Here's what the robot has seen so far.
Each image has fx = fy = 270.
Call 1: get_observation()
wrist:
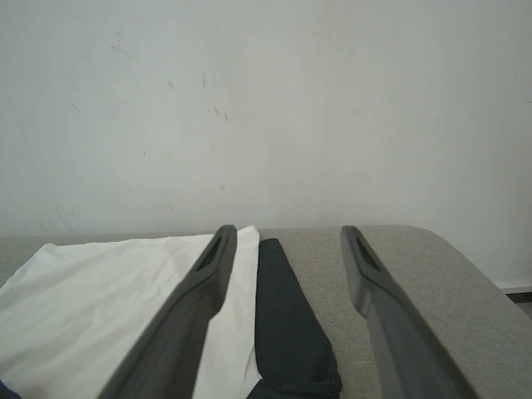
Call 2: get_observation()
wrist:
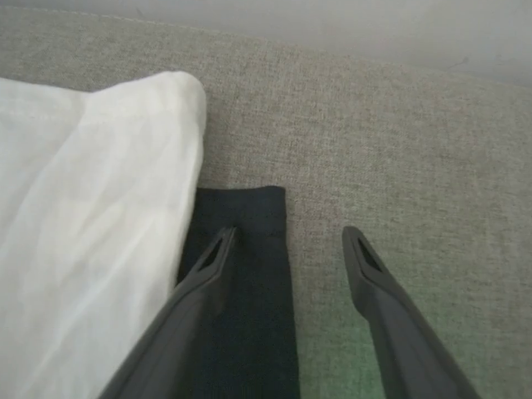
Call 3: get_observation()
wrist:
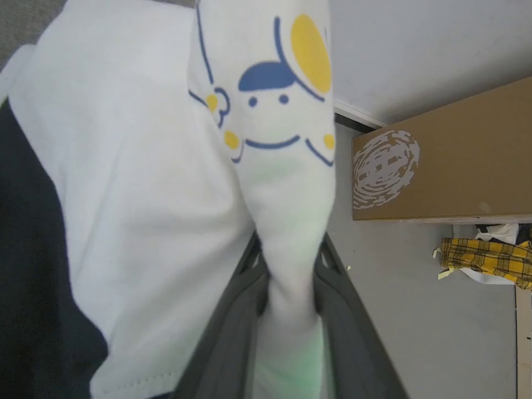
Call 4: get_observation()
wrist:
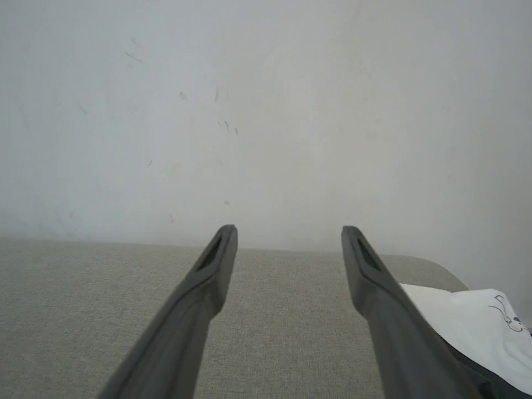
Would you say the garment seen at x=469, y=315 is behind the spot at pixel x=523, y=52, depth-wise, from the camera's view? No.
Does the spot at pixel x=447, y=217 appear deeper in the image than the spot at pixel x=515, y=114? Yes.
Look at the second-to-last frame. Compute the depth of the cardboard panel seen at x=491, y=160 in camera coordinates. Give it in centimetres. 48.7 cm.
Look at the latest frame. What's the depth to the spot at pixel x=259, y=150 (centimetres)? 55.4 cm.
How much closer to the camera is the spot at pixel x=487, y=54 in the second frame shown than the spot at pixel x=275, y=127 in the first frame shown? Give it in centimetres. 34.7 cm.
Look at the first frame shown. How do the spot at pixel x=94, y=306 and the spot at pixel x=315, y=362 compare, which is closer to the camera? The spot at pixel x=315, y=362.
